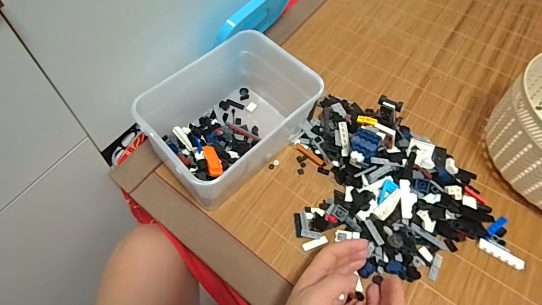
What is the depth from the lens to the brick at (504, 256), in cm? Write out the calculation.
Edges: (478, 240), (525, 267)
Real size across the line of sight ≈ 6.4 cm
Size in pixels = √((525 - 478)² + (267 - 240)²) = 54 px
Focal length ≈ 340 px
Distance from the camera = focal length · real size / size in pixels = 340 · 6.4 / 54 = 40.3 cm
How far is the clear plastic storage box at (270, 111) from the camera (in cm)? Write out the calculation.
Edges: (163, 164), (290, 54)
Real size across the line of sight ≈ 23.2 cm
Size in pixels = √((290 - 163)² + (164 - 54)²) = 168 px
Distance from the camera = focal length · real size / size in pixels = 340 · 23.2 / 168 = 47.0 cm
